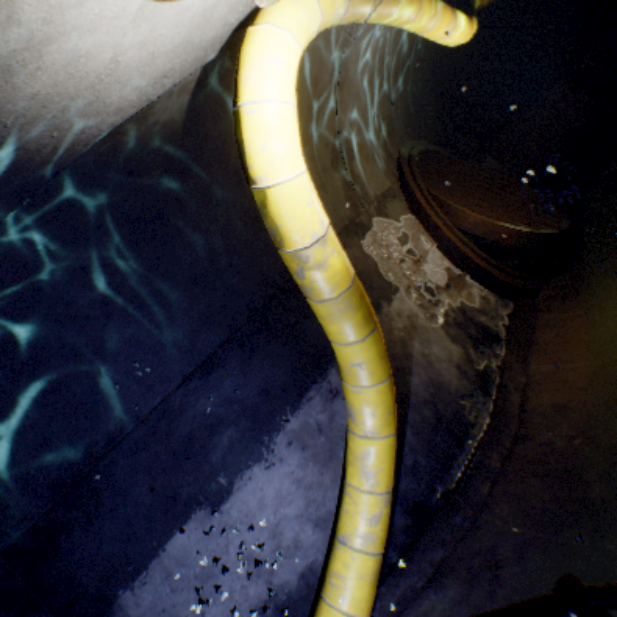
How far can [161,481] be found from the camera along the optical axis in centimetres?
474

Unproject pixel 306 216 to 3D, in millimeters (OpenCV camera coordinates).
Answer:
(-18, -640, 3350)

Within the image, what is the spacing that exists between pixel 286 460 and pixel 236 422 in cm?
58

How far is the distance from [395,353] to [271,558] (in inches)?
89.1

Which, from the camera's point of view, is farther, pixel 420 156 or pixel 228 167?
pixel 420 156

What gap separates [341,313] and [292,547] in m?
2.41

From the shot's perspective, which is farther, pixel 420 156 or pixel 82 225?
pixel 420 156

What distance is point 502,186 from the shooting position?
861 centimetres

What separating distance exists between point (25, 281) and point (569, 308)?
6.85 meters

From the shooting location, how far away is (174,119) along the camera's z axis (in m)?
3.67

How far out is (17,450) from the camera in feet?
14.0

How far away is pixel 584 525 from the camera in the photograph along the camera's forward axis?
14.7 ft

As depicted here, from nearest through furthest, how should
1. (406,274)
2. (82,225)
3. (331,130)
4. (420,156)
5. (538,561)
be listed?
1. (82,225)
2. (538,561)
3. (331,130)
4. (406,274)
5. (420,156)

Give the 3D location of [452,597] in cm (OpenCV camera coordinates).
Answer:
(117, 236, 469)

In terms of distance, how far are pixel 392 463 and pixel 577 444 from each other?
77.3 inches

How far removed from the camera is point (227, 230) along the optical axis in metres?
4.59

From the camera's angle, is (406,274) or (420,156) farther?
(420,156)

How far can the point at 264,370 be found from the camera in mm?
4905

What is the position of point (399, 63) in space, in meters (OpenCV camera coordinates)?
(1.44, -3.93, 7.64)

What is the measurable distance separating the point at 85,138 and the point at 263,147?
1.14 m

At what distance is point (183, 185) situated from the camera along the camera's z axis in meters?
4.12

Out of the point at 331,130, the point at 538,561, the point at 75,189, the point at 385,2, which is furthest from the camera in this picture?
the point at 331,130

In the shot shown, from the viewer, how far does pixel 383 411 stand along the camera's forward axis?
170 inches
